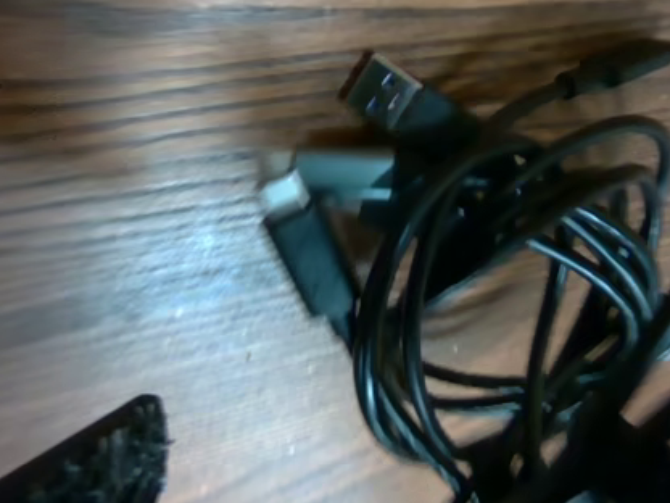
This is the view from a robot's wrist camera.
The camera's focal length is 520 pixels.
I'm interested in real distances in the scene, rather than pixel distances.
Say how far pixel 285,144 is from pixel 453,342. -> 10.1 centimeters
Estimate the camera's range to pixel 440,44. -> 11.6 centimeters
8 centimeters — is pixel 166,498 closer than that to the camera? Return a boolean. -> false
